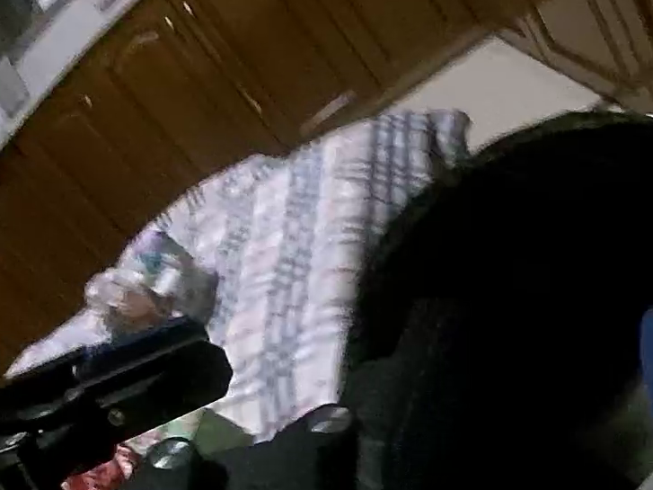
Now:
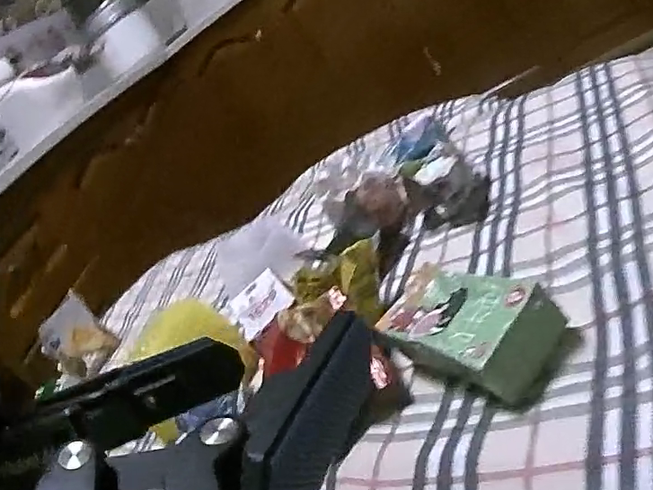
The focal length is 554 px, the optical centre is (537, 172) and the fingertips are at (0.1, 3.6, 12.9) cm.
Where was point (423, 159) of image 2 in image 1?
[157, 272]
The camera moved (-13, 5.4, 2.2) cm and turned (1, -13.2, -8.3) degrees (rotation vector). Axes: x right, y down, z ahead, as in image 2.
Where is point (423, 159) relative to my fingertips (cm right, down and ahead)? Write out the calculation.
Same point in image 1: (157, 272)
Lens distortion: too large to triangulate
Estimated depth: about 37.7 cm
Right of the camera = (x - centre x) * depth / focal length = (423 - 537) * 37.7 / 554 = -7.8 cm
Down from the camera = (y - centre y) * depth / focal length = (159 - 172) * 37.7 / 554 = -0.9 cm
From the fingertips = (right, down, depth) - fingertips = (-7.8, -0.9, 37.7) - (0.1, 3.6, 12.9) = (-7.9, -4.5, 24.8) cm
If I closed now, would that point be between the fingertips? no
